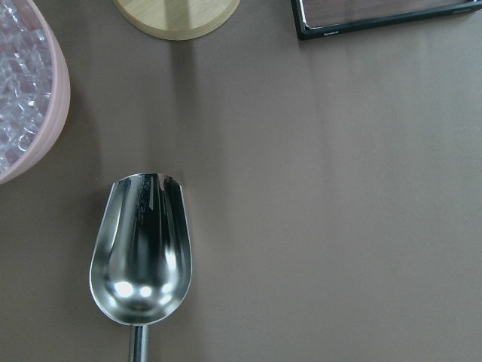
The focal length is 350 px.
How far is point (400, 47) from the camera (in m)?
0.395
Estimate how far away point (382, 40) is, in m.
0.394
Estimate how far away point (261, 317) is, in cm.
38.5
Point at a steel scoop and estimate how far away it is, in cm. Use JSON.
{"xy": [139, 250], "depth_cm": 34.9}
